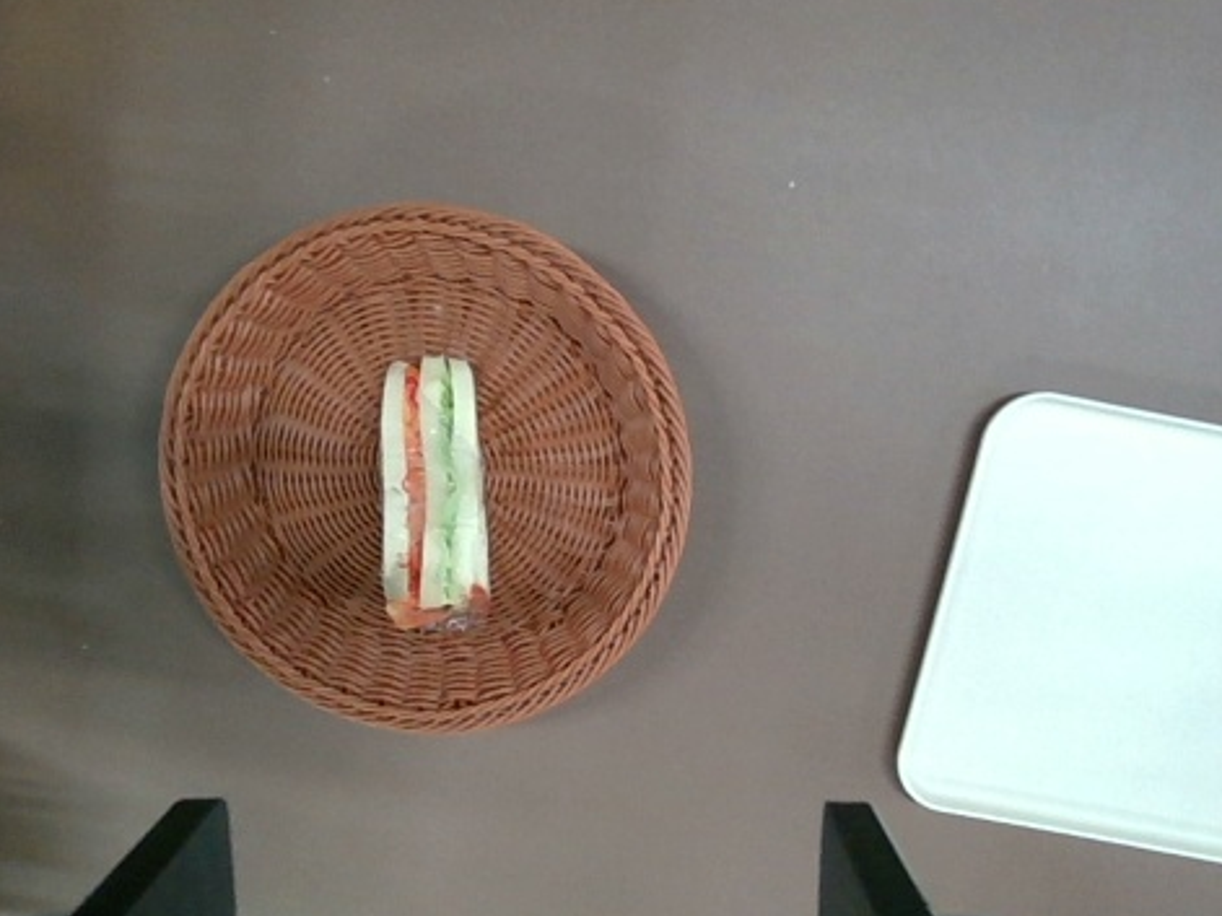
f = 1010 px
For a two-finger grasp, how wide is the round reddish-brown basket? Tell me briefly.

292 mm or so.

What's the as-the-crow-flies distance from the cream tray @ (1184,639) to the sandwich @ (429,494)? Tell me briefly.

Approximately 457 mm.

How far is the round reddish-brown basket from where the picture was taken? Tell me briefly.

Estimated at 585 mm.

